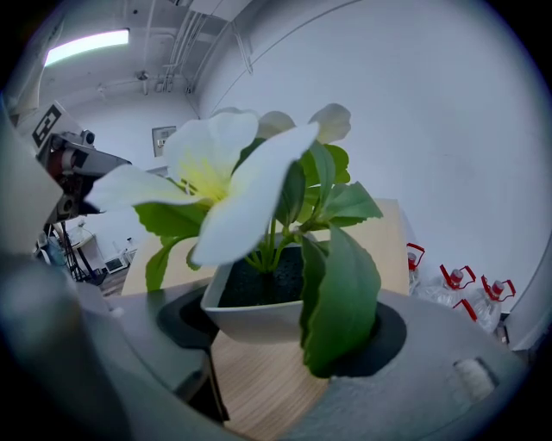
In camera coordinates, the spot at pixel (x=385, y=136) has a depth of 0.469 metres.
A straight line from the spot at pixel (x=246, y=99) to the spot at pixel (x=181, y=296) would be 1.595 metres long.
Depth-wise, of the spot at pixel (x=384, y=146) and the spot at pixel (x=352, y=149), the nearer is the spot at pixel (x=384, y=146).
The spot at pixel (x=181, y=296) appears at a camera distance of 0.066 metres.
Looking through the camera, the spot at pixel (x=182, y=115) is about 1.718 metres away.
